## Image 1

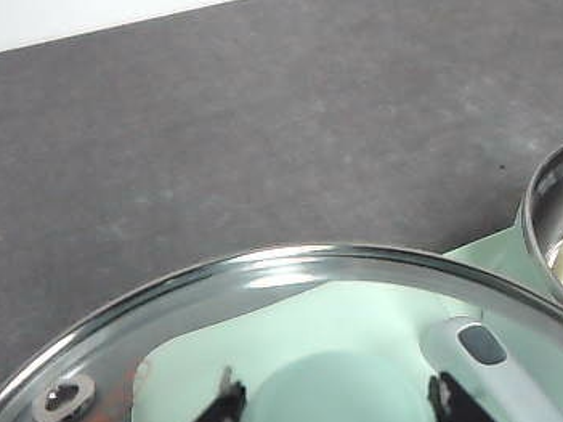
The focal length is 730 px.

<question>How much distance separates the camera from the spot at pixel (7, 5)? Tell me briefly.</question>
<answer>Approximately 61.3 cm.</answer>
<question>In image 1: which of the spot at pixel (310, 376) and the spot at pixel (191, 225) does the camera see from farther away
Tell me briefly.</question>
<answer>Probably the spot at pixel (191, 225).</answer>
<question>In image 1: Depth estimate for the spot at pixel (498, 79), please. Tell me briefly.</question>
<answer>Roughly 62.8 cm from the viewpoint.</answer>
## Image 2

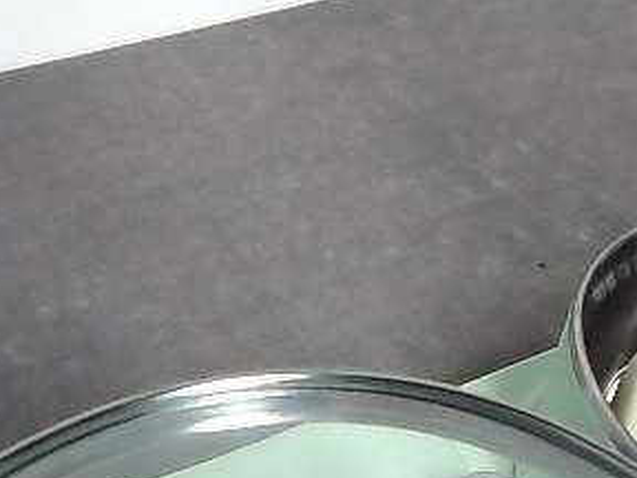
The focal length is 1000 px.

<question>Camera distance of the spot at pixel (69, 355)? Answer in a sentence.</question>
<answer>That's 49.6 cm.</answer>
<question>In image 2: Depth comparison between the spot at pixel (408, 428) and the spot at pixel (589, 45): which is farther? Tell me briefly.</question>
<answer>Looks like the spot at pixel (589, 45).</answer>
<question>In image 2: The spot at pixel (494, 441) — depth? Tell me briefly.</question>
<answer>Maybe 18.3 cm.</answer>
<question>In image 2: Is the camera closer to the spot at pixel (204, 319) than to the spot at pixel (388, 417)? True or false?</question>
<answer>False.</answer>
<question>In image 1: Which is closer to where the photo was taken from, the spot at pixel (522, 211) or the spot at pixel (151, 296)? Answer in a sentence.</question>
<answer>I'd say the spot at pixel (151, 296).</answer>
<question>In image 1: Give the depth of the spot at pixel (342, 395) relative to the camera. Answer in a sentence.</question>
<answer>I'd estimate 10.8 cm.</answer>
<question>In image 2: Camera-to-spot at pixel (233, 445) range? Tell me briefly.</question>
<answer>Around 17.7 cm.</answer>
